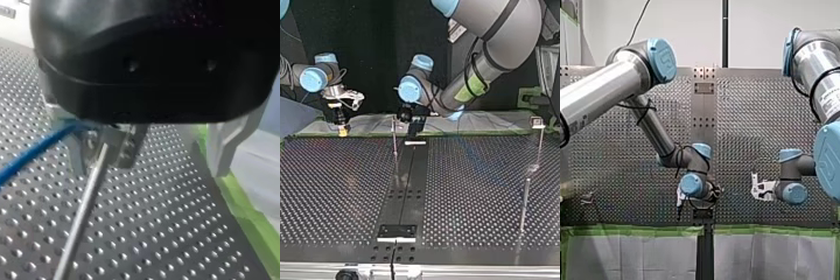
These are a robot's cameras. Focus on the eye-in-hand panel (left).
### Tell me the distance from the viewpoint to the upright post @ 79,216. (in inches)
7.7 inches

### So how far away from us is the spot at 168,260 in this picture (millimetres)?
296 millimetres

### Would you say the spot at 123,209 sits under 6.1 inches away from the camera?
no

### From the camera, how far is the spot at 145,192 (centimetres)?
38.2 centimetres

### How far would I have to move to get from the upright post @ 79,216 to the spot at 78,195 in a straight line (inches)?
5.5 inches

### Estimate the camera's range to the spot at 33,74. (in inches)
24.1 inches

